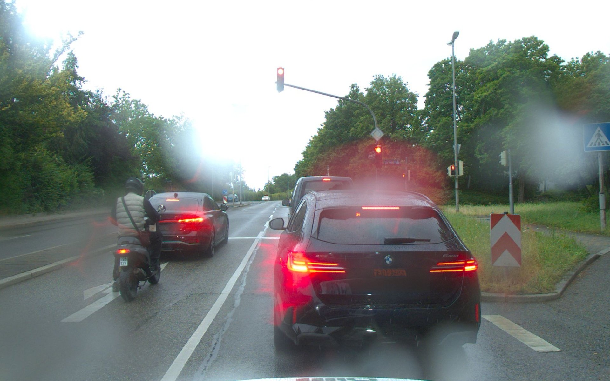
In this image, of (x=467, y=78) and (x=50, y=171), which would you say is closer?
(x=50, y=171)

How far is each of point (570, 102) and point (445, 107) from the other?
3249cm

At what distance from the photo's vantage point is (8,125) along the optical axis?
26.5 meters

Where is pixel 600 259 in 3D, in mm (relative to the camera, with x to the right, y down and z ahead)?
(6051, 1427, 10698)

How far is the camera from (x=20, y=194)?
27.7 metres

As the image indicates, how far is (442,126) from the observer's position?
48.3 m

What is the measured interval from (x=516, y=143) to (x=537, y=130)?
1.69 m

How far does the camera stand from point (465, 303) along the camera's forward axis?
13.7 feet

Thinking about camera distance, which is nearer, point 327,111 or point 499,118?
point 499,118

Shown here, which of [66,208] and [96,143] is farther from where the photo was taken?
[96,143]

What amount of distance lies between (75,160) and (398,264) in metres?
37.2

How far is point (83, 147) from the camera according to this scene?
36.1 metres

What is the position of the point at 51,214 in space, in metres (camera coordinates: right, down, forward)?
(-15.52, 1.55, 30.83)

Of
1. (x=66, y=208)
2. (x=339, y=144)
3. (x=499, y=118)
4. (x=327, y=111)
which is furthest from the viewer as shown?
(x=327, y=111)

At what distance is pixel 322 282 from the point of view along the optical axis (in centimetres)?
414

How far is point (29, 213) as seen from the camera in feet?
93.5

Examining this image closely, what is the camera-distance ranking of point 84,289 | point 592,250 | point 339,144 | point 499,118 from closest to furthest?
point 84,289 < point 592,250 < point 499,118 < point 339,144

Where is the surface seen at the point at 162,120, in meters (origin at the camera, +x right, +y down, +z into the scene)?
(-20.74, -8.98, 71.89)

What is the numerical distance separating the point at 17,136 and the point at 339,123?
4423cm

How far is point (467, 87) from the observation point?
4907 centimetres

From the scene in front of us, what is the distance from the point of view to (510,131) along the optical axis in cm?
1978

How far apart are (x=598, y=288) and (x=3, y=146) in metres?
26.6

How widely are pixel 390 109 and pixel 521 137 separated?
44719 mm
